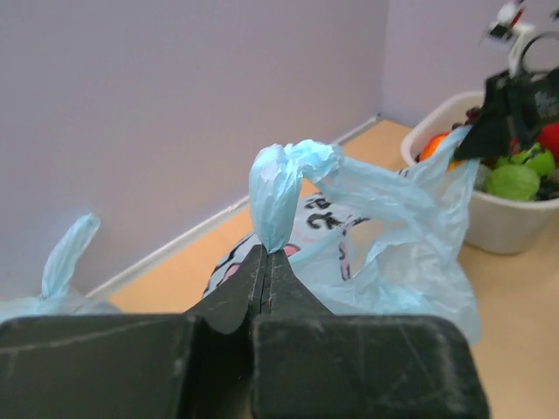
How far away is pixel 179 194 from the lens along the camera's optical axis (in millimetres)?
692

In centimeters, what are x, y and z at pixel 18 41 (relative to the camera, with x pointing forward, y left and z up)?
(42.1, 32.7, 21.5)

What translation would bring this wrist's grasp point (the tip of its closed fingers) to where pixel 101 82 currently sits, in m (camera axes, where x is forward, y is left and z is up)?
(0.352, 0.261, 0.212)

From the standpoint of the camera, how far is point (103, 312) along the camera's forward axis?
533 millimetres

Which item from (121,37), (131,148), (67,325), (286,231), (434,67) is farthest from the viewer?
(434,67)

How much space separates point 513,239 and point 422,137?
0.244m

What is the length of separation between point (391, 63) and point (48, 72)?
792 mm

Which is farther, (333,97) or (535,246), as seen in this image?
(333,97)

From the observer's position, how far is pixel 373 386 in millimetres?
30

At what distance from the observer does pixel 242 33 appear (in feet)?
2.009

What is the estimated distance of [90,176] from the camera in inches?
21.97

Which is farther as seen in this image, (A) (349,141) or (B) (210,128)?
(A) (349,141)

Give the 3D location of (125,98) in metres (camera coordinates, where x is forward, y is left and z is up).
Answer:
(0.535, 0.247, 0.184)

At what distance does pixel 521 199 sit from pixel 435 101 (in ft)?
1.498

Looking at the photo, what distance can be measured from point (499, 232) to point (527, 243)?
62 millimetres

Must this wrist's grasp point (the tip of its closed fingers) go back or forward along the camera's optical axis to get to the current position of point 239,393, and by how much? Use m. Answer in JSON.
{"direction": "back", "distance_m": 0.083}

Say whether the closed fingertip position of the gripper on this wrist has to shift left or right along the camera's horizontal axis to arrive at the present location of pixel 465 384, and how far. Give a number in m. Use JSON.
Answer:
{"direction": "right", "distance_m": 0.022}

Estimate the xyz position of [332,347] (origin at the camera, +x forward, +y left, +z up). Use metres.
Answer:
(0.033, -0.005, -0.013)

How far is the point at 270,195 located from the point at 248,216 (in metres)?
0.632

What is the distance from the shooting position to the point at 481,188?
0.568 metres

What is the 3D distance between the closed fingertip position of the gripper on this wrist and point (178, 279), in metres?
0.554

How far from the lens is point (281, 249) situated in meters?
0.137

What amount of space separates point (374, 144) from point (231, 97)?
424 mm

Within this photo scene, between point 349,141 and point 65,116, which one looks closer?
point 65,116

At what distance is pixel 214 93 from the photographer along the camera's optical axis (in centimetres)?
63.5

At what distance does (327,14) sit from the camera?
0.718 m

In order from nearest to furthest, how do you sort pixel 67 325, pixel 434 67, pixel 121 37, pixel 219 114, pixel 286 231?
pixel 67 325 → pixel 286 231 → pixel 121 37 → pixel 219 114 → pixel 434 67
